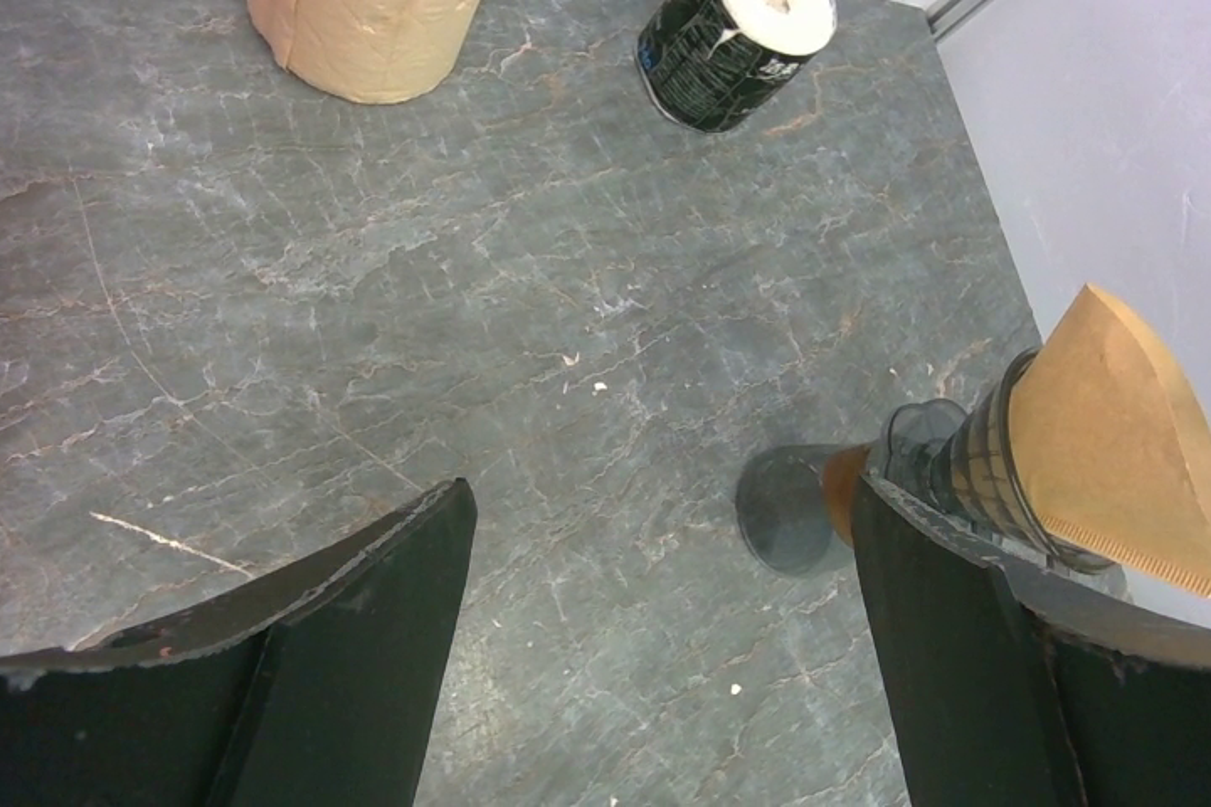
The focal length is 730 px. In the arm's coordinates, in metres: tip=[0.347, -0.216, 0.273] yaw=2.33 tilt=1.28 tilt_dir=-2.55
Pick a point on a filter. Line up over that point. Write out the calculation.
Filter: pixel (1115, 446)
Going straight down, the gripper lands at: (408, 599)
Gap right in the picture: about 0.221 m
Gap up in the picture: about 0.050 m
Picture right, in the arm's axes = (cos(yaw), sin(yaw)) = (cos(2.33), sin(2.33)) = (-0.688, 0.725)
Picture up, in the arm's axes = (-sin(yaw), cos(yaw)) = (-0.725, -0.688)
Move = gap right * picture right + gap up * picture up = 0.221 * (-0.688, 0.725) + 0.050 * (-0.725, -0.688) = (-0.188, 0.126) m
Goal = tip + move = (0.347, -0.216) + (-0.188, 0.126) = (0.159, -0.090) m
Length of the move = sqrt((-0.188)^2 + 0.126^2) = 0.226 m
Lined up already (within 0.02 m)? 0.226 >= 0.02, so no
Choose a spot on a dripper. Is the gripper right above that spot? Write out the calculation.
Dripper: pixel (956, 479)
Going straight down, the gripper lands at: (408, 599)
Gap right in the picture: about 0.216 m
Gap up in the picture: about 0.052 m
Picture right, in the arm's axes = (cos(yaw), sin(yaw)) = (cos(2.33), sin(2.33)) = (-0.688, 0.725)
Picture up, in the arm's axes = (-sin(yaw), cos(yaw)) = (-0.725, -0.688)
Move = gap right * picture right + gap up * picture up = 0.216 * (-0.688, 0.725) + 0.052 * (-0.725, -0.688) = (-0.186, 0.121) m
Goal = tip + move = (0.347, -0.216) + (-0.186, 0.121) = (0.161, -0.095) m
Length of the move = sqrt((-0.186)^2 + 0.121^2) = 0.222 m
Lined up (within 0.02 m)? 0.222 >= 0.02, so no
